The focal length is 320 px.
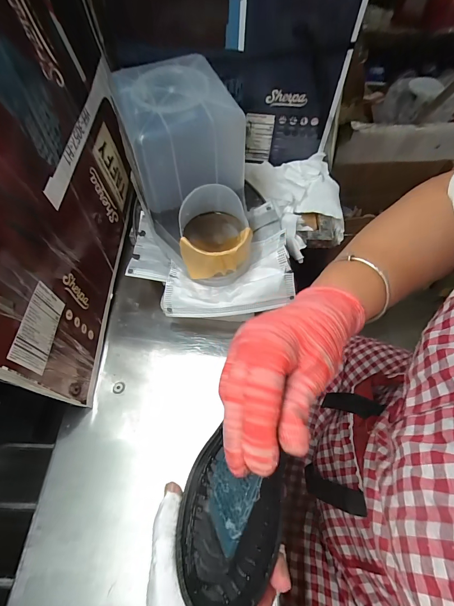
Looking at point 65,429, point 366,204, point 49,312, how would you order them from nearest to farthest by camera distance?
point 49,312
point 65,429
point 366,204

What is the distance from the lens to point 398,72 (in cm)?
157.4

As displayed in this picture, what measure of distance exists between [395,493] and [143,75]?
0.494m

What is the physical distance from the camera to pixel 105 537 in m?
0.301

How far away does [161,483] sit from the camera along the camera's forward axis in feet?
1.056

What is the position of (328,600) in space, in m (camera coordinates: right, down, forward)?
(0.115, 0.336, 0.354)

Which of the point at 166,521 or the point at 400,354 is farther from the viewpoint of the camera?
the point at 400,354

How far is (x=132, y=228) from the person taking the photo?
0.511 metres

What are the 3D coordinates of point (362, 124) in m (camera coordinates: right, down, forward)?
(0.452, -0.592, 1.068)

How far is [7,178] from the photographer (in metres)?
0.271

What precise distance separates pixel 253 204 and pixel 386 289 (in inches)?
11.73

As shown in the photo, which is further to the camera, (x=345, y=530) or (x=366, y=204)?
(x=366, y=204)

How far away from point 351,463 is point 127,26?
2.012ft

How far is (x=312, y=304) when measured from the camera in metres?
0.230

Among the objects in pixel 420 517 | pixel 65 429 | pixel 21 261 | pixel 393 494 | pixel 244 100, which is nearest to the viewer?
pixel 420 517

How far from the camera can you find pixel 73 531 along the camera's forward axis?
30.5 centimetres

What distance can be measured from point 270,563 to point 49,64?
1.636 feet

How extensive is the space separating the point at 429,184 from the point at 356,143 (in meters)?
0.902

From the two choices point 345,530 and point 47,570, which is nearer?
point 47,570

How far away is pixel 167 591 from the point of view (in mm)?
198

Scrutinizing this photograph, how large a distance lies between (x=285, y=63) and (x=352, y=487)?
20.95 inches

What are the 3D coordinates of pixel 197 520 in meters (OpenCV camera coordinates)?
(-0.022, 0.158, 0.227)

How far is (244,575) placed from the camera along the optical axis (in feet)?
0.681
